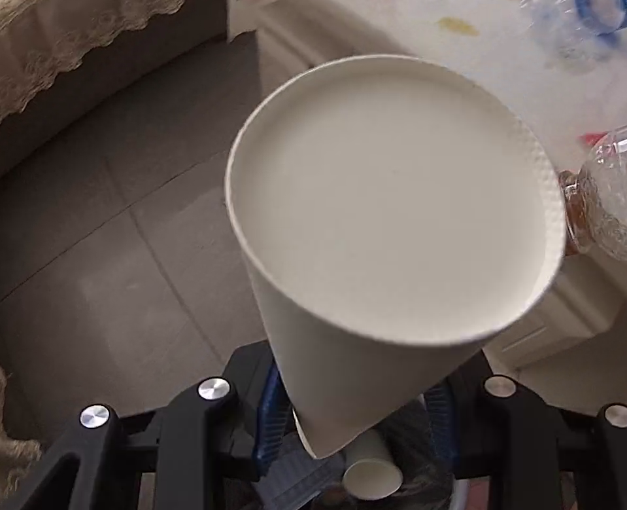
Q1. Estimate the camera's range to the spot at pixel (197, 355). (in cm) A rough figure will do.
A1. Around 61 centimetres.

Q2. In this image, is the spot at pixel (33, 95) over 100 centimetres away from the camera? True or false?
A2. False

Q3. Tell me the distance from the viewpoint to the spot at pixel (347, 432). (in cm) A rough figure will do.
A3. Around 9 centimetres.

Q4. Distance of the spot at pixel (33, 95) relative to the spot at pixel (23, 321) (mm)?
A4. It comes to 406 millimetres.

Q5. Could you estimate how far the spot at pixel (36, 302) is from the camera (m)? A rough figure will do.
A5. It's 0.63 metres away.

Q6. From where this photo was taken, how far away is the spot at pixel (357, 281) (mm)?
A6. I'd estimate 53 millimetres.

